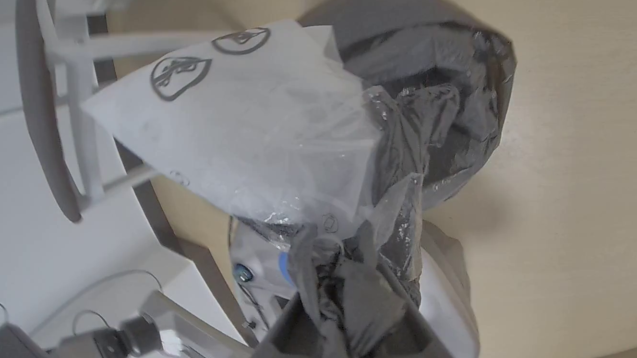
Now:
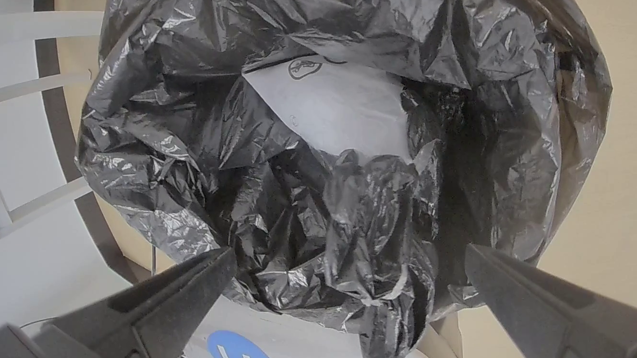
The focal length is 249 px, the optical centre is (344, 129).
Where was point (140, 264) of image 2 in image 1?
[194, 241]
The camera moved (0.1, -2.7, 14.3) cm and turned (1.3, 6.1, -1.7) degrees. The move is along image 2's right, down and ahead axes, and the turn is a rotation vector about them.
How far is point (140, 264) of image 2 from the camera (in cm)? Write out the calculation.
Match in image 1: (194, 241)
Lens distortion: too large to triangulate
Depth ≈ 74.2 cm
